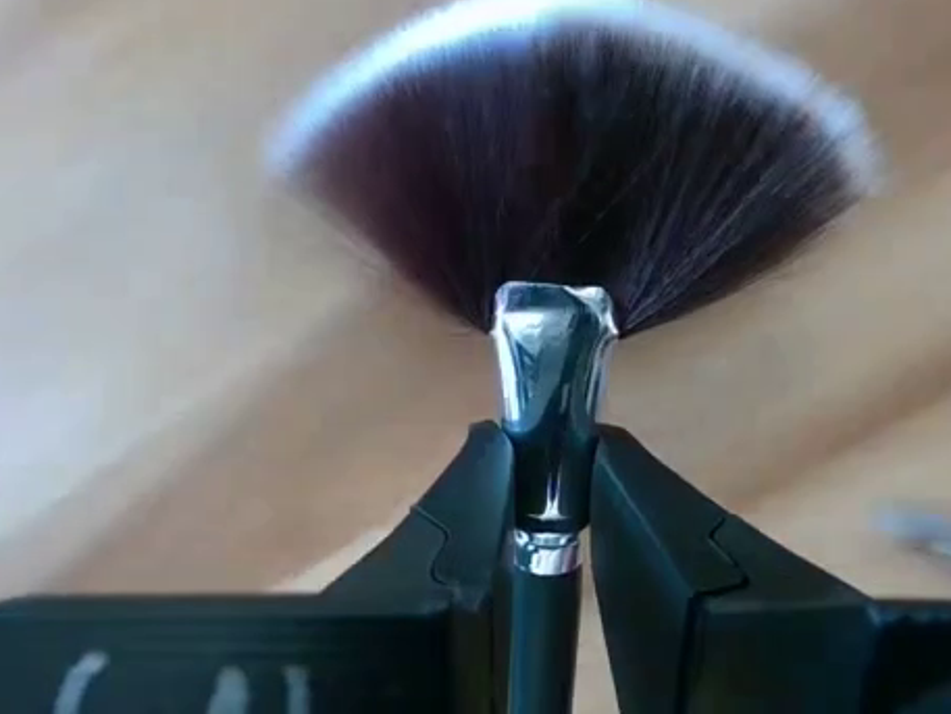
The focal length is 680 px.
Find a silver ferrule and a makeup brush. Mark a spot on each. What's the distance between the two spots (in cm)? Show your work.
Silver ferrule: at (556, 332), depth ≈ 9.3 cm
Makeup brush: at (583, 159), depth ≈ 9.5 cm
Offset in the image plane ≈ 2.5 cm
Depth offset = 9.5 - 9.3 = 0.2 cm
Total distance = √(offset in the image plane² + depth offset²) = √(2.5² + 0.2²) = 2.5 cm
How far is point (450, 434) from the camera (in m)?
0.138
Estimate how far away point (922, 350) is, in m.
0.132
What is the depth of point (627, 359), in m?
0.132
